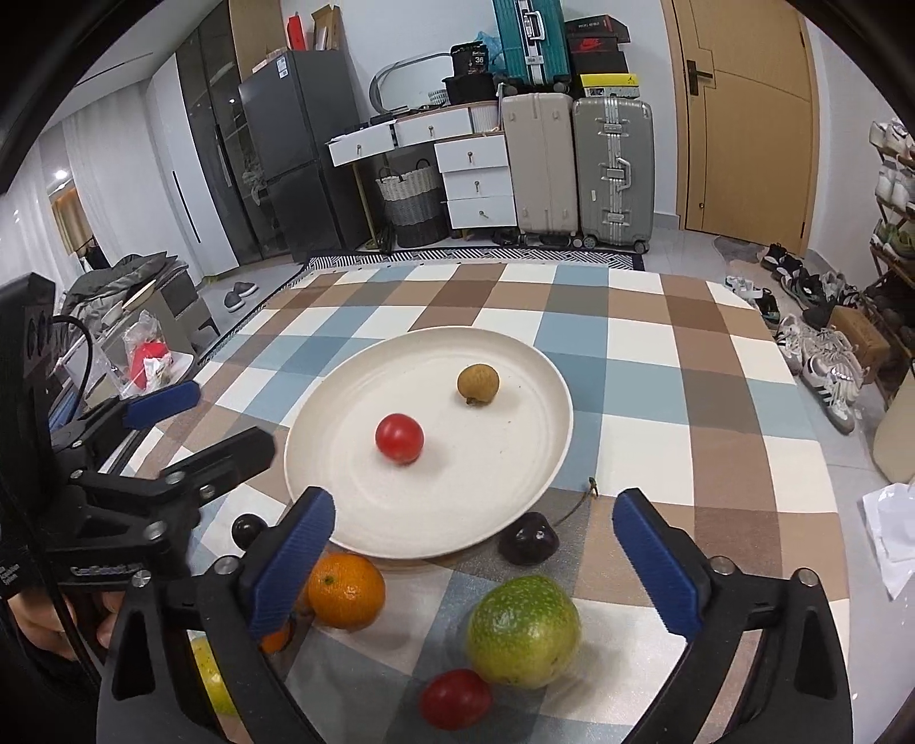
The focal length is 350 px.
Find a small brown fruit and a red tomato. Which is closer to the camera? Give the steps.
Small brown fruit: pixel (478, 384), depth ≈ 27.1 cm
Red tomato: pixel (399, 438), depth ≈ 23.9 cm
Depths: 23.9 < 27.1
Closer: red tomato
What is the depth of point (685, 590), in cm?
6.2
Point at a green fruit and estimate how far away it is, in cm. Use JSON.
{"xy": [522, 630], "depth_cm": 12.0}
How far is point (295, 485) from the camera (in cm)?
22.3
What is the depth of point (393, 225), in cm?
201.3
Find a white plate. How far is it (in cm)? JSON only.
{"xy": [515, 491], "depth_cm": 22.5}
